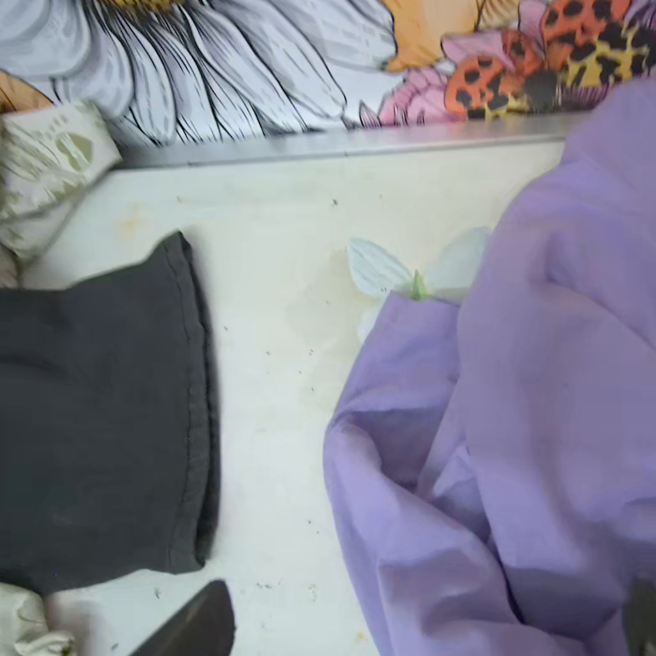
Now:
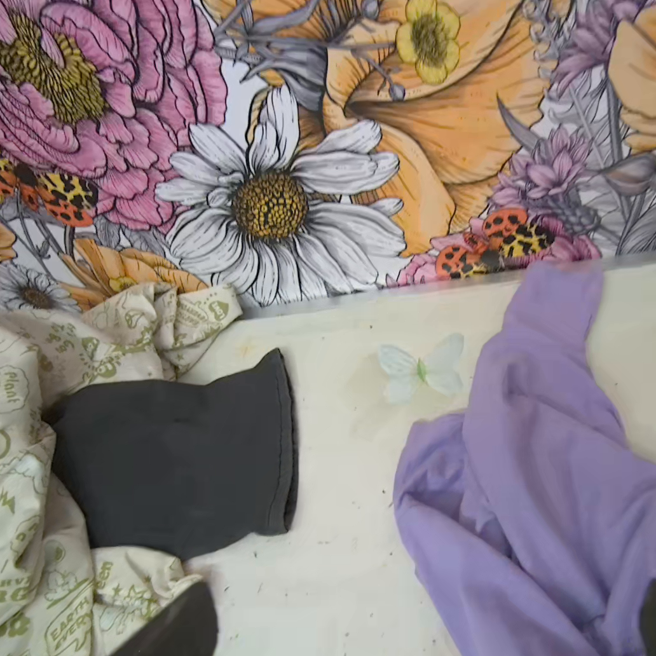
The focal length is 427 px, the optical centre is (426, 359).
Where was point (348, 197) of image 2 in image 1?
out of view
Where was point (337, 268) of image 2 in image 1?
[273, 85]
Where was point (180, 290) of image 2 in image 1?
[4, 108]
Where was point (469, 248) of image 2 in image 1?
[508, 64]
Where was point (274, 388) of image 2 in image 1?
[175, 305]
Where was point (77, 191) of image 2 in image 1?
out of view
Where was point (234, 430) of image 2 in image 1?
[112, 376]
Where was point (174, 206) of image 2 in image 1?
out of view
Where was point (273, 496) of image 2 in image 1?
[178, 502]
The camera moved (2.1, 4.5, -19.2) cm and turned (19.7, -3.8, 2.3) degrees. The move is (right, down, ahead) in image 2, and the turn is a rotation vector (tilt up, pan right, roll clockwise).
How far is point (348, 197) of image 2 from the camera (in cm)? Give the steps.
Match in image 1: out of view, so can't triangulate
Estimated depth ≈ 50.4 cm
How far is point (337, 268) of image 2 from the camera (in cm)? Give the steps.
Match in image 1: (273, 85)
Lens distortion: small, but non-square pixels can throw off triangulation
Estimated depth ≈ 58.5 cm
